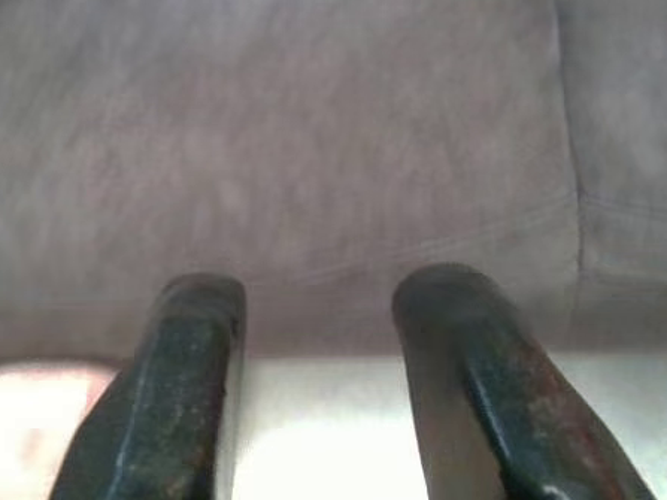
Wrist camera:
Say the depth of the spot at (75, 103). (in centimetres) 37.2 cm
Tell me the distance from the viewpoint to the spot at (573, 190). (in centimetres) 33.4 cm
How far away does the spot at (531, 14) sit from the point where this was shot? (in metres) 0.348 m
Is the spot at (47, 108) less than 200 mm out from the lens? no
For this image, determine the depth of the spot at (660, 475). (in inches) 24.9 in
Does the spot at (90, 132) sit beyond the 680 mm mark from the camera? no
